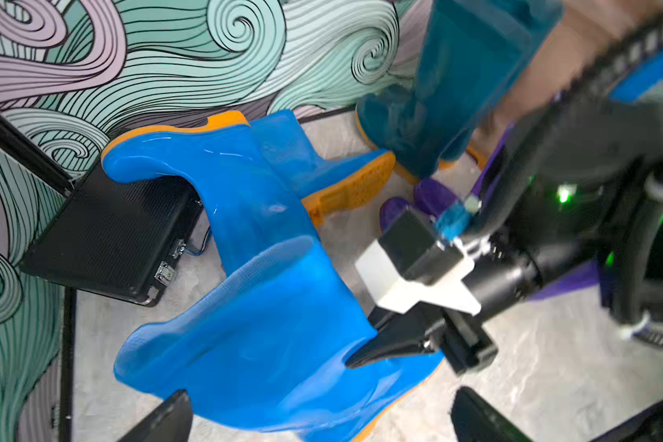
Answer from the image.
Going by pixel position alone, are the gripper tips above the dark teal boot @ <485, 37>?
No.
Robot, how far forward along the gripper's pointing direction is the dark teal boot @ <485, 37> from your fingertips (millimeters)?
355 mm.
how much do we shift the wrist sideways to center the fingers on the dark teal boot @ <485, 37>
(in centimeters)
Right by 20.8 cm.
